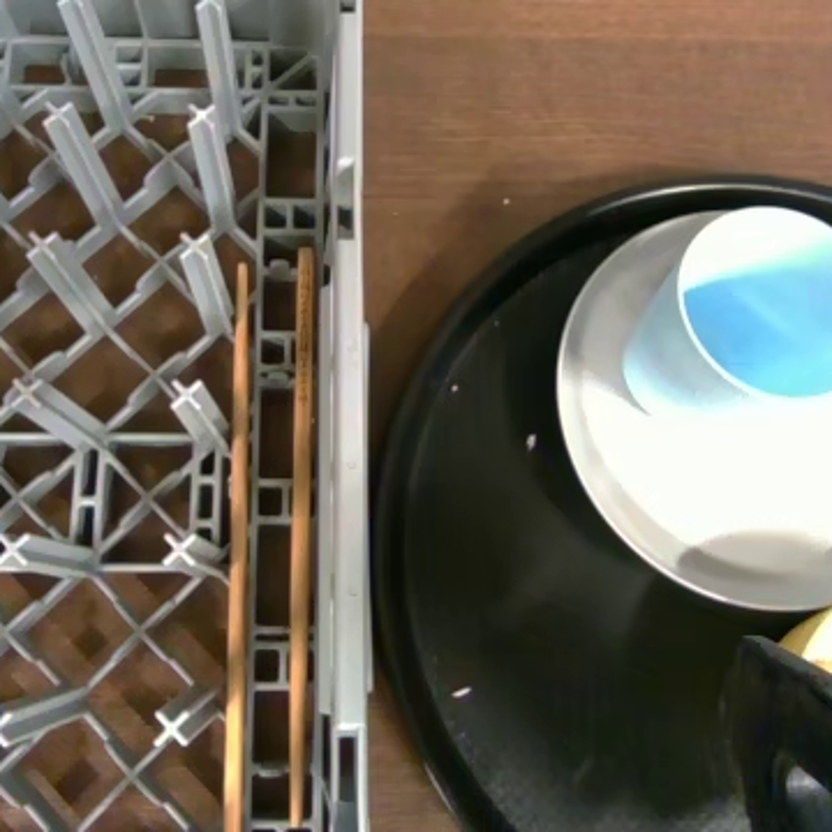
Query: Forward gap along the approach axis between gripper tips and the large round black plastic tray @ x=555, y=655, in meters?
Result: 0.175m
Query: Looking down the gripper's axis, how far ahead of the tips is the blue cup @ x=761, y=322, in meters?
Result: 0.224m
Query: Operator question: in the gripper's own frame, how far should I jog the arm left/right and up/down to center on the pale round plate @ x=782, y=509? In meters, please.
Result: Right: 0.192m, down: 0.117m
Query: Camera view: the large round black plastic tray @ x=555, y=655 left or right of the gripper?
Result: Right
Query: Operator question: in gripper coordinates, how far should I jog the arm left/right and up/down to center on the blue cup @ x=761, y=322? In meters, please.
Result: Right: 0.164m, down: 0.028m
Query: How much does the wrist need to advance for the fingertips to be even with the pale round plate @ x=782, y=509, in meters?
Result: 0.220m
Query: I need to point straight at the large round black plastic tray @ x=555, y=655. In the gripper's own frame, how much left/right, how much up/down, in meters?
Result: Right: 0.083m, down: 0.163m
